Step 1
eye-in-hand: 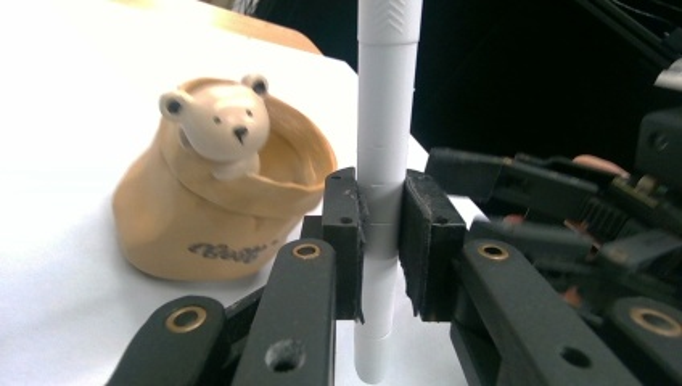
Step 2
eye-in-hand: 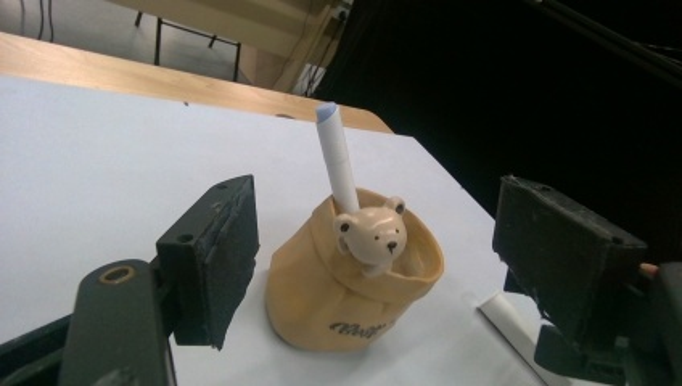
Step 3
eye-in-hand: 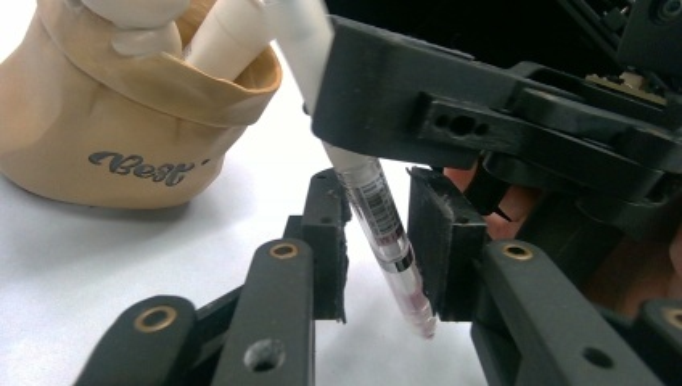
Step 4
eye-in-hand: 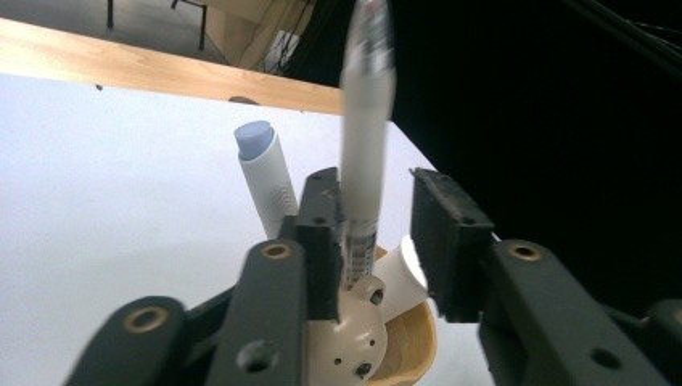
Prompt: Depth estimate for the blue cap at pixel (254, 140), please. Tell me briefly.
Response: Depth: 3.7 inches.

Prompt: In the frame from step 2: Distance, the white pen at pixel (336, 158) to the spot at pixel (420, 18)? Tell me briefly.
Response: Close to 51.6 inches.

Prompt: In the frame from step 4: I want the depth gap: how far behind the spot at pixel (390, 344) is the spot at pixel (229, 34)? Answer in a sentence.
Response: The spot at pixel (229, 34) is farther by 66.5 inches.

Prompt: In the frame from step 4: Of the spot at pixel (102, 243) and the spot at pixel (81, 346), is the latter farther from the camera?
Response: No.

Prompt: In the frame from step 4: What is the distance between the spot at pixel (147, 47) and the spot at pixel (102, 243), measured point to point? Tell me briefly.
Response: Around 68.7 inches.

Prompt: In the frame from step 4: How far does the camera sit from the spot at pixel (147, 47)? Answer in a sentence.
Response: It's roughly 62.3 inches from the lens.

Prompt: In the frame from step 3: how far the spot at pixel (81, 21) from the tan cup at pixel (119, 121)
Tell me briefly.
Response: Estimated: 1.1 inches.

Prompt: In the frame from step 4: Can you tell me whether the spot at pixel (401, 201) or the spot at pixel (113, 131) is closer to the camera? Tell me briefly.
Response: Should be the spot at pixel (113, 131).

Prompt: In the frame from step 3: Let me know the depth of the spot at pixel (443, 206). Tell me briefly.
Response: Roughly 3.2 inches from the viewpoint.

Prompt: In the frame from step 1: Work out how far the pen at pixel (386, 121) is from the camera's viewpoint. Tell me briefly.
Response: 3.6 inches, roughly.

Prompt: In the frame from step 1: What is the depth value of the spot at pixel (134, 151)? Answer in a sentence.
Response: It's roughly 8.0 inches from the lens.

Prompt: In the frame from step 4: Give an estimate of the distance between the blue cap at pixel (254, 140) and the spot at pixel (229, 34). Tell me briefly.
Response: approx 79.5 inches

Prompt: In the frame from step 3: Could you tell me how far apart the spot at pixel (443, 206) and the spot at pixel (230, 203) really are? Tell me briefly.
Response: About 5.4 inches, straight-line.

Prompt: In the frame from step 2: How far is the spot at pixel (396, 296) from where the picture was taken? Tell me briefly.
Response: Roughly 7.0 inches.

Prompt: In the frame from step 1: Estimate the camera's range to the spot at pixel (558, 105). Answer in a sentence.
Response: The spot at pixel (558, 105) sits about 37.9 inches away.

